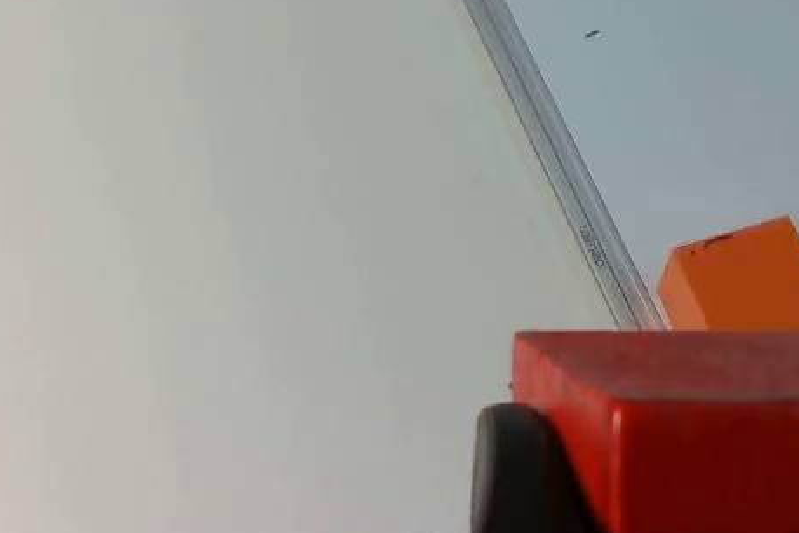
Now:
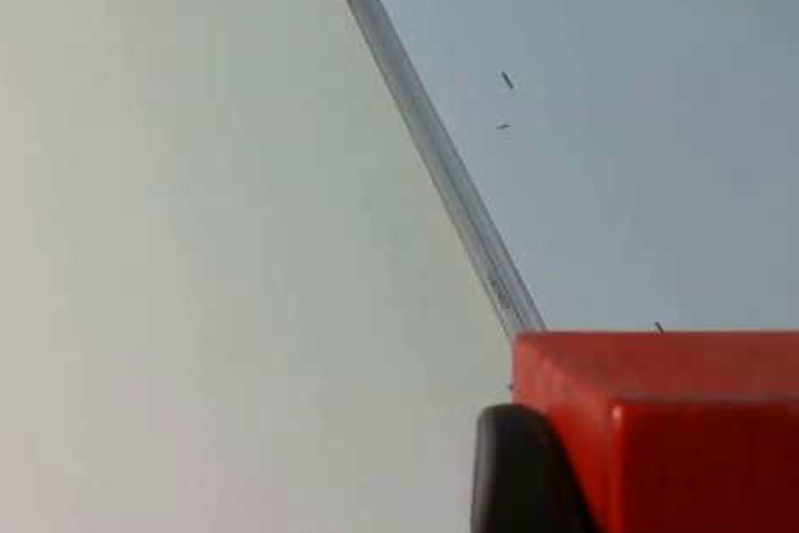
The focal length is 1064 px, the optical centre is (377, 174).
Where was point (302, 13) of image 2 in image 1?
out of view
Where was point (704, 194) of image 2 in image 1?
out of view
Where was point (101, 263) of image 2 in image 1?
[155, 230]
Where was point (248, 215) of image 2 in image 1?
[307, 161]
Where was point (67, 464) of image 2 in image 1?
[141, 467]
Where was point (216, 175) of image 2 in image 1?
[269, 113]
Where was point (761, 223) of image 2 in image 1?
out of view
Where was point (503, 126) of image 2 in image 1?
[591, 30]
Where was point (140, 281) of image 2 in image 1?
[197, 249]
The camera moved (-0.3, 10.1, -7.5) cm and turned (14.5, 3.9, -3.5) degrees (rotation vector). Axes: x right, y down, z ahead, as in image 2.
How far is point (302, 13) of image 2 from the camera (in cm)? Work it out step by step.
Same point in image 1: out of view, so can't triangulate
Depth ≈ 70.5 cm
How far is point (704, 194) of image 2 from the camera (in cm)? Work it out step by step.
Same point in image 1: out of view, so can't triangulate
Depth ≈ 59.7 cm
